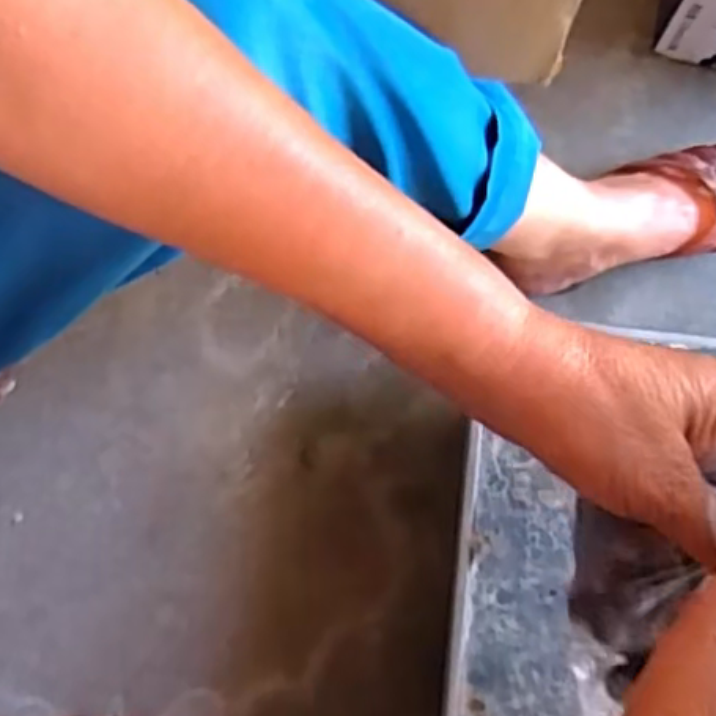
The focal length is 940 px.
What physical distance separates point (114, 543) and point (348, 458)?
170mm

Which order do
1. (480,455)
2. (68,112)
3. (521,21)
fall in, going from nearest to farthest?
(68,112) < (521,21) < (480,455)

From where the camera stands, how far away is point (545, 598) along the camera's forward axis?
579 mm

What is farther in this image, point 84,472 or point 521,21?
point 84,472

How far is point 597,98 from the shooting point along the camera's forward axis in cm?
72.7

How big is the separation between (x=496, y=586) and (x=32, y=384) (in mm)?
354

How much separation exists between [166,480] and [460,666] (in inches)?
9.58

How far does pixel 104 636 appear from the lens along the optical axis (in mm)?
675

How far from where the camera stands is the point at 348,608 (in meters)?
0.675

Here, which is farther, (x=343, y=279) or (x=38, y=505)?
(x=38, y=505)

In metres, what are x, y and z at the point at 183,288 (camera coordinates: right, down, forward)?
(-0.128, -0.054, 0.703)

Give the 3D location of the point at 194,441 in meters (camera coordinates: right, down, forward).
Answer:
(-0.115, 0.055, 0.694)

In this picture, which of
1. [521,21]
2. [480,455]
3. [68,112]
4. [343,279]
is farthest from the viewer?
[480,455]

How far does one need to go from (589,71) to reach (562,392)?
0.521 m

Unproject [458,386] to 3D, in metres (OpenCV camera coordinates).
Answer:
(0.033, 0.008, 0.303)

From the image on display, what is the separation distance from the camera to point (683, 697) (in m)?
0.236

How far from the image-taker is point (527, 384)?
29.0 cm

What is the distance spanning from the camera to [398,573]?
0.677 metres

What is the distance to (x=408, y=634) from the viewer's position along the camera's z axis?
2.189 feet

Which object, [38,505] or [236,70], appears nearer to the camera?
[236,70]

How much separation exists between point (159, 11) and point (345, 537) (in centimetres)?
47.8

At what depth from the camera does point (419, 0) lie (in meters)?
0.425

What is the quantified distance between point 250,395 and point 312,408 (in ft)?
0.149
